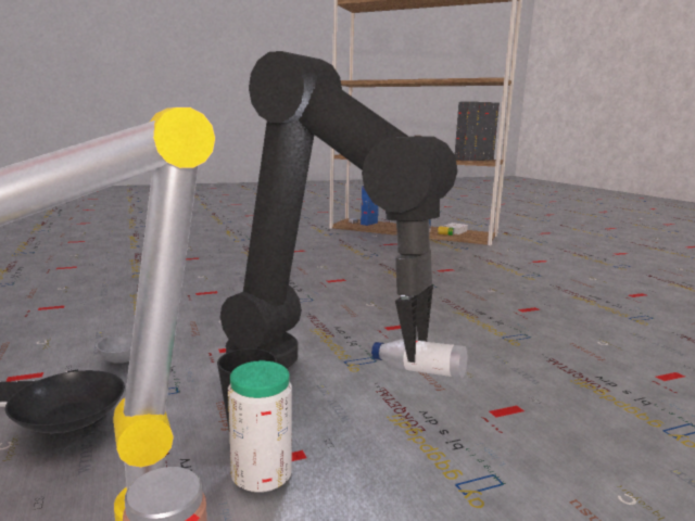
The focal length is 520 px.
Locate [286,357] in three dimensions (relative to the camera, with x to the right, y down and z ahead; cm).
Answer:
(-11.7, 18.5, 98.1)

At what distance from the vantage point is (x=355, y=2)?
2.052 metres

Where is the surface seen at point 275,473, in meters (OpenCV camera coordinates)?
(-0.092, 0.270, 0.654)

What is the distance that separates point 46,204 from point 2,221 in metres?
0.036

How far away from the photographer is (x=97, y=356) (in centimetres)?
101.1

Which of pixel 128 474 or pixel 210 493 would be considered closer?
pixel 128 474

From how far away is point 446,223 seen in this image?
2.513 meters

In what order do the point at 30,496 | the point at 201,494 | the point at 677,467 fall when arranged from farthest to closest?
the point at 677,467
the point at 30,496
the point at 201,494

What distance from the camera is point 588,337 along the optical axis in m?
1.199

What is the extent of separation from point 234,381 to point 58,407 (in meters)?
0.390

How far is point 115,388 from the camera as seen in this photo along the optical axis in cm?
84.4

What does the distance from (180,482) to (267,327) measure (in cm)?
47.5

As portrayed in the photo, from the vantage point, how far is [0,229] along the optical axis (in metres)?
2.111

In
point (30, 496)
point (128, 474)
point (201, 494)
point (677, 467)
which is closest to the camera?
point (201, 494)

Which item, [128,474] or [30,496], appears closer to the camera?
[128,474]

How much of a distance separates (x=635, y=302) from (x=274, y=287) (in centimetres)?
104.5

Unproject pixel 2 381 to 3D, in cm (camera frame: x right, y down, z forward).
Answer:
(-61.9, 21.7, 90.2)

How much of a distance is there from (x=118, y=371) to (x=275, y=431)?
0.464 meters

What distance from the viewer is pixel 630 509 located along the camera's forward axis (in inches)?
26.10

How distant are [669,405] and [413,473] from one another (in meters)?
0.507

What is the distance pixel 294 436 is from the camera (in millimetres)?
779

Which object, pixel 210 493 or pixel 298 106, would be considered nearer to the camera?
pixel 210 493

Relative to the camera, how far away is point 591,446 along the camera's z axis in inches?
31.06
